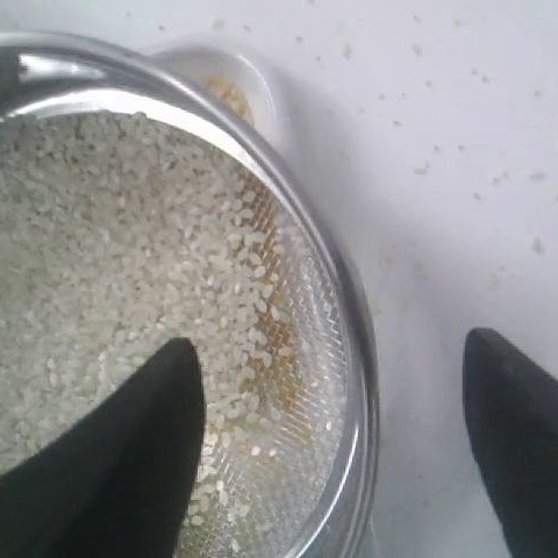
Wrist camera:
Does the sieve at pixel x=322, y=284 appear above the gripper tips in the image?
Yes.
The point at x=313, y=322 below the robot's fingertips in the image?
No.
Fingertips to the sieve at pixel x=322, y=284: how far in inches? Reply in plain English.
It measures 2.1 inches.
